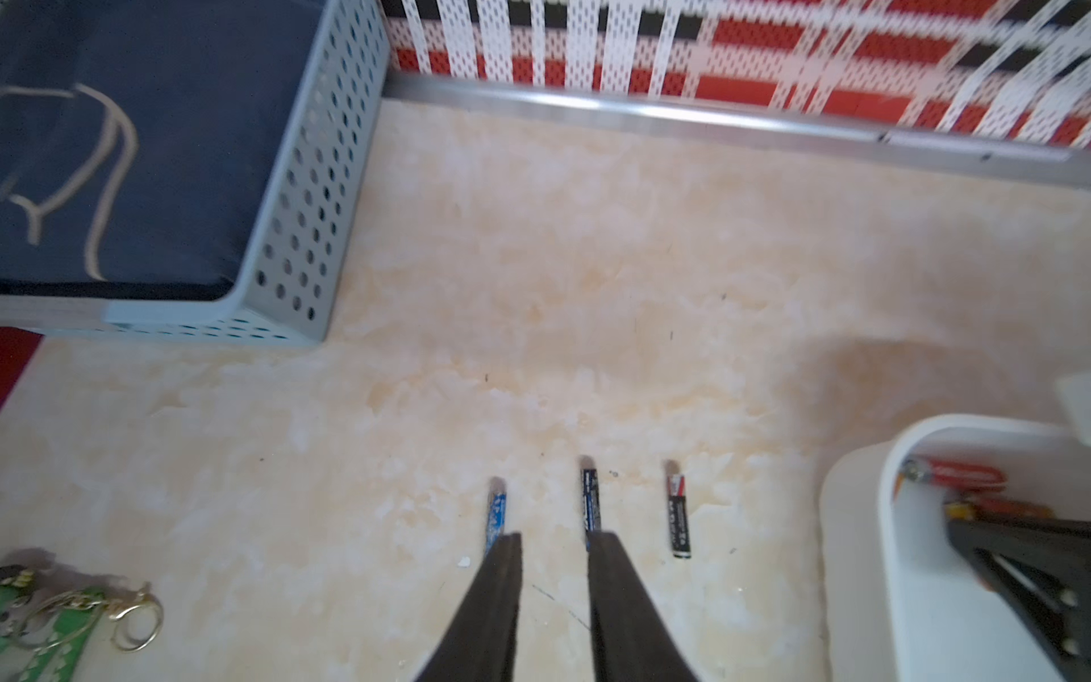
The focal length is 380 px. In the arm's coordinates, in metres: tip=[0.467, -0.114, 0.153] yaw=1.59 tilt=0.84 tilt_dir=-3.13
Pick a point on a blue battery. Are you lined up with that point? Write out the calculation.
Blue battery: pixel (495, 514)
Going straight down, the gripper lands at: (548, 518)
Gap right in the picture ≈ -0.031 m
Gap up in the picture ≈ 0.003 m
Picture right, in the arm's axes = (cos(yaw), sin(yaw)) = (cos(1.59), sin(1.59)) = (-0.019, 1.000)
Picture up, in the arm's axes = (-sin(yaw), cos(yaw)) = (-1.000, -0.019)
Move = gap right * picture right + gap up * picture up = -0.031 * (-0.019, 1.000) + 0.003 * (-1.000, -0.019) = (-0.002, -0.031) m
Target = tip + move = (0.467, -0.114) + (-0.002, -0.031) = (0.465, -0.145) m
Length of the move = sqrt((-0.002)^2 + (-0.031)^2) = 0.031 m
Lined up (within 0.02 m)? 0.031 >= 0.02, so no
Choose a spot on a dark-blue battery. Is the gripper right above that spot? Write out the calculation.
Dark-blue battery: pixel (591, 502)
Going straight down, the gripper lands at: (548, 518)
Gap right in the picture ≈ 0.025 m
Gap up in the picture ≈ 0.009 m
Picture right, in the arm's axes = (cos(yaw), sin(yaw)) = (cos(1.59), sin(1.59)) = (-0.019, 1.000)
Picture up, in the arm's axes = (-sin(yaw), cos(yaw)) = (-1.000, -0.019)
Move = gap right * picture right + gap up * picture up = 0.025 * (-0.019, 1.000) + 0.009 * (-1.000, -0.019) = (-0.009, 0.025) m
Target = tip + move = (0.467, -0.114) + (-0.009, 0.025) = (0.458, -0.089) m
Length of the move = sqrt((-0.009)^2 + 0.025^2) = 0.027 m
Lined up (within 0.02 m)? 0.027 >= 0.02, so no
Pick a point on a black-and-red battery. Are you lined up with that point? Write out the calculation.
Black-and-red battery: pixel (679, 514)
Going straight down, the gripper lands at: (548, 518)
Gap right in the picture ≈ 0.076 m
Gap up in the picture ≈ 0.003 m
Picture right, in the arm's axes = (cos(yaw), sin(yaw)) = (cos(1.59), sin(1.59)) = (-0.019, 1.000)
Picture up, in the arm's axes = (-sin(yaw), cos(yaw)) = (-1.000, -0.019)
Move = gap right * picture right + gap up * picture up = 0.076 * (-0.019, 1.000) + 0.003 * (-1.000, -0.019) = (-0.004, 0.076) m
Target = tip + move = (0.467, -0.114) + (-0.004, 0.076) = (0.463, -0.038) m
Length of the move = sqrt((-0.004)^2 + 0.076^2) = 0.076 m
Lined up (within 0.02 m)? 0.076 >= 0.02, so no
